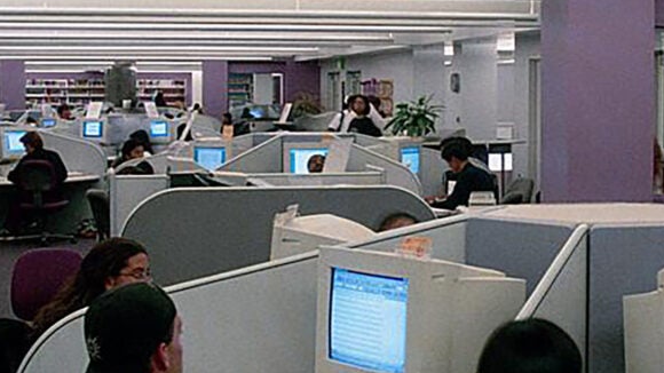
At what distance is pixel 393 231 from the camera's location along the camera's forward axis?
4.02m

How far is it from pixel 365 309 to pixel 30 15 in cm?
1010

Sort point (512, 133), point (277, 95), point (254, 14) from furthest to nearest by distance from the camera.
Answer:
1. point (277, 95)
2. point (512, 133)
3. point (254, 14)

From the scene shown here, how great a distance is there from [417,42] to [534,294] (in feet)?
52.0

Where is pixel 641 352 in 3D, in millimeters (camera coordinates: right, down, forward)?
(731, 395, 3243)

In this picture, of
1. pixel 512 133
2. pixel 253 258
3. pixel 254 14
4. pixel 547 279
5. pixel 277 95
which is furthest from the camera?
pixel 277 95

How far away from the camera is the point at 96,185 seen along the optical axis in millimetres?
15352

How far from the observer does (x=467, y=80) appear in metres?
18.6

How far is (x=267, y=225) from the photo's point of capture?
6817 mm

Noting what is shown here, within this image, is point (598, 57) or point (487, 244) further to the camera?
point (598, 57)

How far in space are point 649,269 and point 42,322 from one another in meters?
1.67

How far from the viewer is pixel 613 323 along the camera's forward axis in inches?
137

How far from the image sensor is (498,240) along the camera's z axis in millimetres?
3839

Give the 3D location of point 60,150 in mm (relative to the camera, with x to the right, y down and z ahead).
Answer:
(-2880, -384, 15285)

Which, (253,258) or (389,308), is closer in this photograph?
(389,308)

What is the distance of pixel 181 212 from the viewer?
6779 mm

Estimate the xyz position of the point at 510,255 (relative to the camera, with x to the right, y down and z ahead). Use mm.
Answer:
(485, 190, 3783)

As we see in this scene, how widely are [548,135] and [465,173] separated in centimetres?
113

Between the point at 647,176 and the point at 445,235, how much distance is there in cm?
485

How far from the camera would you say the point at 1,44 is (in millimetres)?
21648

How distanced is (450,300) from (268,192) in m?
3.50

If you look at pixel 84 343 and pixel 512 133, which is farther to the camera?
pixel 512 133

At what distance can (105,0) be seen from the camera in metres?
12.8
